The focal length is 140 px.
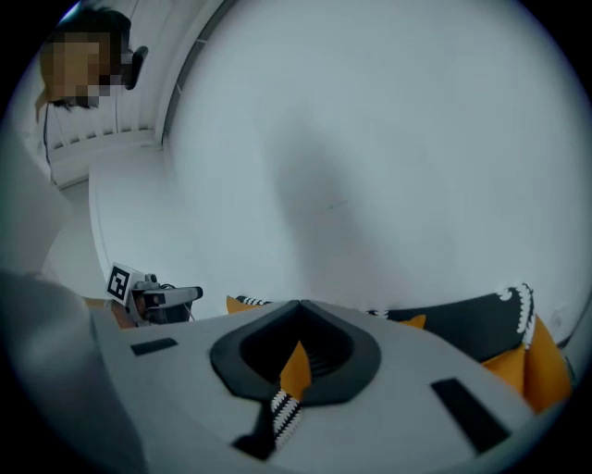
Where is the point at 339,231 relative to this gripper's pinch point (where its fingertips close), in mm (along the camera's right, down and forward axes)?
(126, -58, 298)

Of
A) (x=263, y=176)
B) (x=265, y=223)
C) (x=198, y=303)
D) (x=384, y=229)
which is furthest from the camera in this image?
(x=198, y=303)

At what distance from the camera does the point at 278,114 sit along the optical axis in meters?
0.38

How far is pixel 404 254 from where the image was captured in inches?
12.39

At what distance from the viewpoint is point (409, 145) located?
0.772ft

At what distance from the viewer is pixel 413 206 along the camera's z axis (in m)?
0.27

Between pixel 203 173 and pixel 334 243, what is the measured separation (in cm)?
94.4

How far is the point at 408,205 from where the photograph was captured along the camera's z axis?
0.28 metres

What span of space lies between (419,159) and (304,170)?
307mm

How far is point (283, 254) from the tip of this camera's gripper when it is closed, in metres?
0.47

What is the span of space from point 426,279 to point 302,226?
0.41 m

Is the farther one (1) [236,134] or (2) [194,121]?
(2) [194,121]

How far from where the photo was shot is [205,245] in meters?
1.09

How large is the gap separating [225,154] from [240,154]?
13.8 centimetres

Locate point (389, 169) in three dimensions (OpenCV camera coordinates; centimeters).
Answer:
(21.3, -15.0, 28.0)

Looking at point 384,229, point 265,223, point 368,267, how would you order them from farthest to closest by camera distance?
point 265,223 → point 368,267 → point 384,229

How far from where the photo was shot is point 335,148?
33.4 centimetres

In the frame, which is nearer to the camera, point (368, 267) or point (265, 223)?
point (368, 267)

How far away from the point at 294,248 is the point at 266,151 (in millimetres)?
377

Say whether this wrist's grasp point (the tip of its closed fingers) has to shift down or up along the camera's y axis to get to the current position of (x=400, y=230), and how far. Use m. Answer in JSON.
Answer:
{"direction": "up", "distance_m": 0.059}

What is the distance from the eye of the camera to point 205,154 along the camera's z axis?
71.7cm

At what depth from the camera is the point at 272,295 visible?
0.72 meters

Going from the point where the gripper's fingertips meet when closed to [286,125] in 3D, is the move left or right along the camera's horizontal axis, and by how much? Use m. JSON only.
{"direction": "left", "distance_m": 0.037}

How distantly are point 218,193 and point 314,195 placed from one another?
61.9 centimetres

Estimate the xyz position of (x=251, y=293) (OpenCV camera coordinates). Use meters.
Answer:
(-0.322, 0.394, 0.853)

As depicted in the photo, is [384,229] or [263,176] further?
[263,176]

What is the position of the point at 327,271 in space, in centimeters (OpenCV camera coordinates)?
(9.9, 13.5, 47.5)
